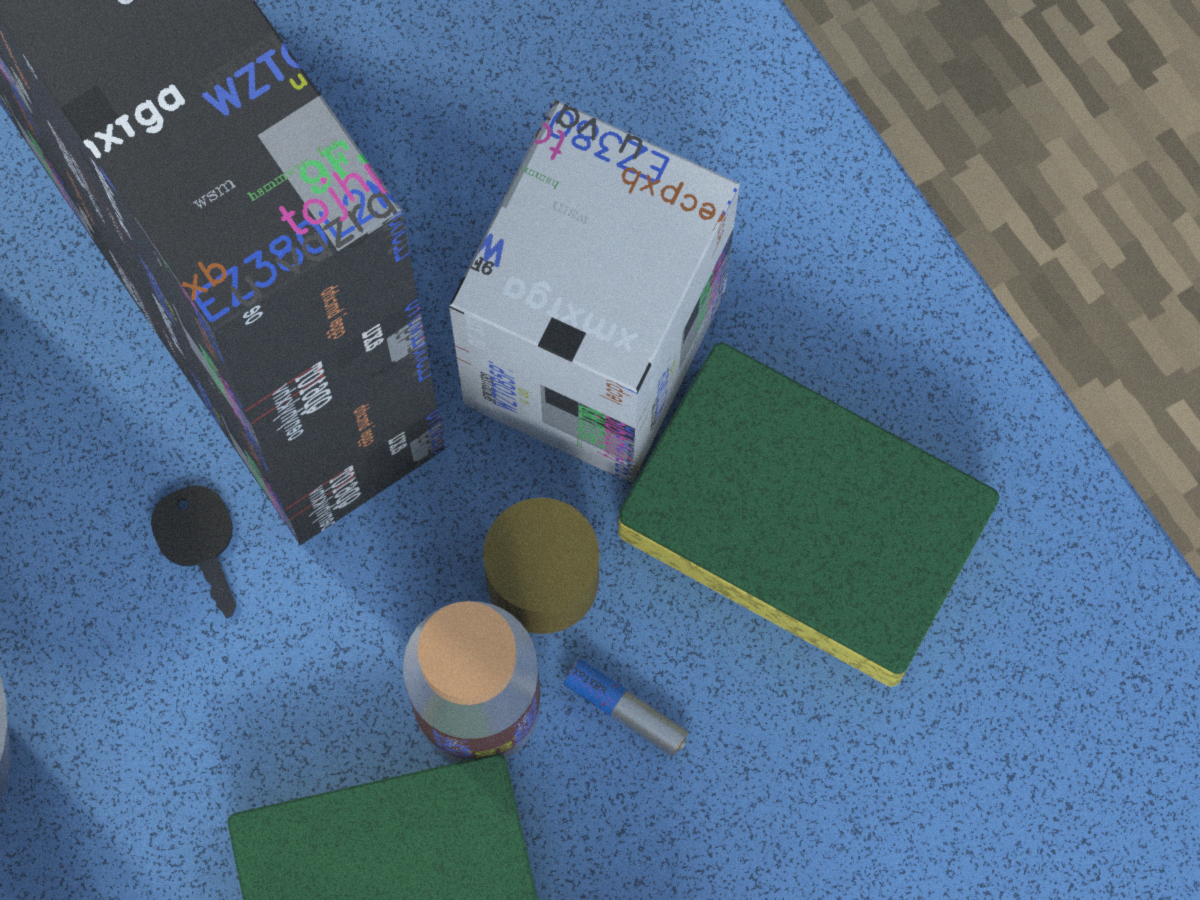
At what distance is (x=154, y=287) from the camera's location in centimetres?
101.8

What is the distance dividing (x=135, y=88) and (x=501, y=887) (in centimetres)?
32.1

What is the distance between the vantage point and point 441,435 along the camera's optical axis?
3.772 feet

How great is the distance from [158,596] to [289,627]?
0.046 m

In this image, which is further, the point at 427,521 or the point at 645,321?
the point at 427,521

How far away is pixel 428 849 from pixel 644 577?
12.3cm

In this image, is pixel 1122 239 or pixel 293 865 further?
pixel 1122 239

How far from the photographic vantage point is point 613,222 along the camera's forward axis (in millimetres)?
1057

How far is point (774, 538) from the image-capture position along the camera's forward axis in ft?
3.715

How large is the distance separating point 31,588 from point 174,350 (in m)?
0.098

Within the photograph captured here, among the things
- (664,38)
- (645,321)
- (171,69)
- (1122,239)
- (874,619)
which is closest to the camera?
(171,69)

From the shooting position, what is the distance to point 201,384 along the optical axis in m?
1.111

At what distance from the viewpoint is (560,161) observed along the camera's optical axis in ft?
3.482

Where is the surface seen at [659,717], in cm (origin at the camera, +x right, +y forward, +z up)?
(2.0, 114.1, -8.9)

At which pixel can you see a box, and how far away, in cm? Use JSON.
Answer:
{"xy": [593, 290], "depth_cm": 105.2}

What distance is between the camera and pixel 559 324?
1.049 meters

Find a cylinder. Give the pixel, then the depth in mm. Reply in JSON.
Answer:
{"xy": [542, 564], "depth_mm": 1121}

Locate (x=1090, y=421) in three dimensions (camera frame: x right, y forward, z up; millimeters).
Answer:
(291, 2038, 17)

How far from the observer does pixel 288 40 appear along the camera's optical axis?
1205 mm
